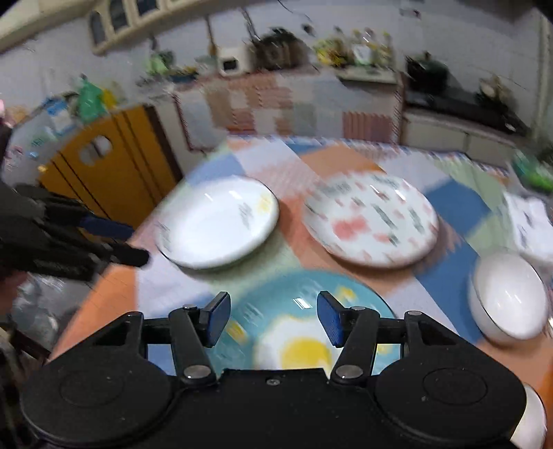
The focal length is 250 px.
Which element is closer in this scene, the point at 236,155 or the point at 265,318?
the point at 265,318

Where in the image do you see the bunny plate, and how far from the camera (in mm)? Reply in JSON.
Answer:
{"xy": [369, 221], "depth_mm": 366}

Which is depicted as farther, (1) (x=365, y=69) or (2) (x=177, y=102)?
(2) (x=177, y=102)

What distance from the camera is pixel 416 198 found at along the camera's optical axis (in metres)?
0.355

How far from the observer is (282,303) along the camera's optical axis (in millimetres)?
294

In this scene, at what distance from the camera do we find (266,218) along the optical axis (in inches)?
15.20

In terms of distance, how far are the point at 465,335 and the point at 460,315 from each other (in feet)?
0.091

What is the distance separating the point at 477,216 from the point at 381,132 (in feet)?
3.093

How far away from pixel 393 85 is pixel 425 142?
1.067 ft

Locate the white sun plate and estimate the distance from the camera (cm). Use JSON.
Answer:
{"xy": [217, 221], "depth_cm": 42.3}

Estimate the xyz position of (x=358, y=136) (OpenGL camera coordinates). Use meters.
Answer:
(0.437, 0.531, -1.186)

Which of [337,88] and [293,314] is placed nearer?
[293,314]

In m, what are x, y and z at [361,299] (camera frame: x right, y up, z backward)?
(0.094, -0.062, -0.259)

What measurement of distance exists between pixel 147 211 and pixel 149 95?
1620mm

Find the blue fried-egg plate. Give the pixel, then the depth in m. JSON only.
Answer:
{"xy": [303, 345], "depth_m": 0.260}

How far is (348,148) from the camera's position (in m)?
0.538

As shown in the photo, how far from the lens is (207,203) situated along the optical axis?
44.9 cm

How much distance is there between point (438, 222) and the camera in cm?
34.7

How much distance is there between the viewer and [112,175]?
55.5 cm

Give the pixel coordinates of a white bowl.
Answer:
(507, 297)

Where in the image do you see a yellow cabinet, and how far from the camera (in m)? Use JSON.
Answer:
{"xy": [103, 173], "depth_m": 0.533}

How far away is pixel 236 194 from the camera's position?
44.7 centimetres
